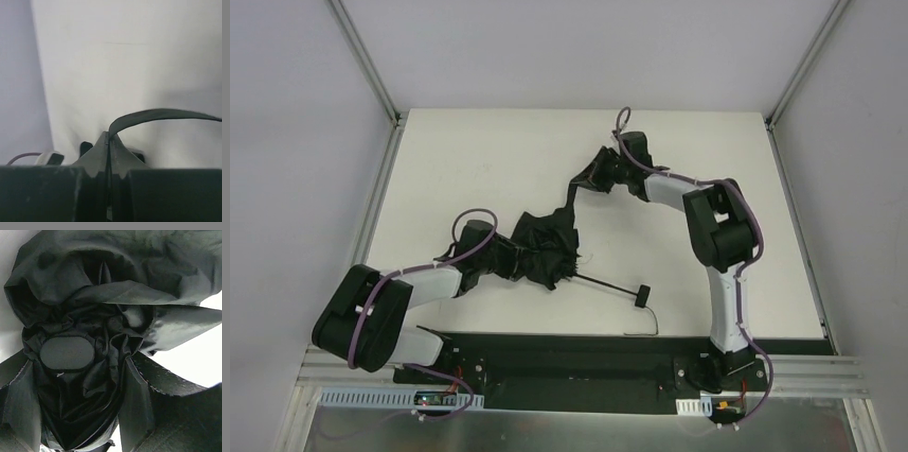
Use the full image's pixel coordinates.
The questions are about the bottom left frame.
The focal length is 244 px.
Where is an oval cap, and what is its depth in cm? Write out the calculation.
Position in the image: (65, 352)
Edges: (39, 353), (93, 353)
Apparent size = 93 − 39 = 54 px
True size ≈ 2.3 cm
Distance = focal length × true size ÷ apparent size = 244 × 2.3 ÷ 54 = 10.4 cm
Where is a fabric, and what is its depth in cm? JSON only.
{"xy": [131, 243], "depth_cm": 12.1}
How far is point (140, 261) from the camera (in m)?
0.13
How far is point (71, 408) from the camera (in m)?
0.11
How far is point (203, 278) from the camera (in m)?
0.13
